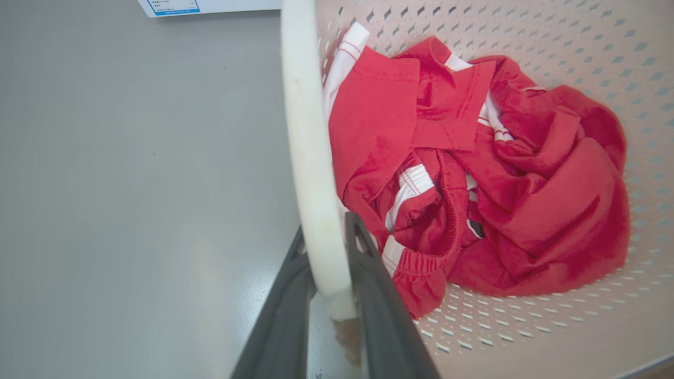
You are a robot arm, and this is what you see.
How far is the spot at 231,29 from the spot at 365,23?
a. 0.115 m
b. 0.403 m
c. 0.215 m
a.

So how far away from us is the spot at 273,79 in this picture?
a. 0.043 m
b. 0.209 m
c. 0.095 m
b.

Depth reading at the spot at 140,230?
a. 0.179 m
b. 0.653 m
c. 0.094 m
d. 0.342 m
a.

